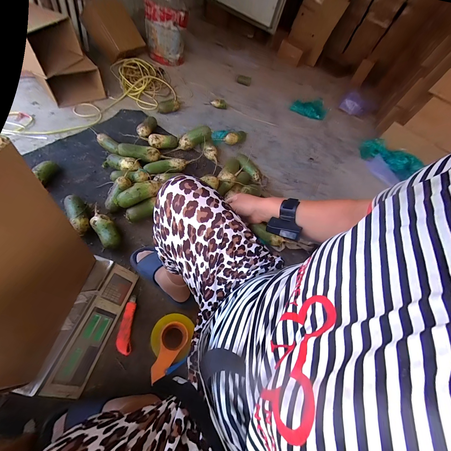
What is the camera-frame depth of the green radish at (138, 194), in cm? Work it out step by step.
Opposite edges: (116, 203), (160, 184)
Physical span parallel to the image plane ≈ 18.2 cm
Span in the image = √((160 - 116)² + (203 - 184)²) = 48 px
Focal length ≈ 210 px
Depth = focal length × physical span / span in the image = 210 × 18.2 / 48 = 79.6 cm
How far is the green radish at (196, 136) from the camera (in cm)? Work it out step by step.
Opposite edges: (178, 147), (211, 129)
Physical span parallel to the image plane ≈ 18.0 cm
Span in the image = √((211 - 178)² + (147 - 129)²) = 38 px
Depth = focal length × physical span / span in the image = 210 × 18.0 / 38 = 99.5 cm
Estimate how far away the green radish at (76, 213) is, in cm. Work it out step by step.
Opposite edges: (66, 195), (84, 234)
Physical span parallel to the image plane ≈ 15.2 cm
Span in the image = √((84 - 66)² + (234 - 195)²) = 43 px
Depth = focal length × physical span / span in the image = 210 × 15.2 / 43 = 74.2 cm
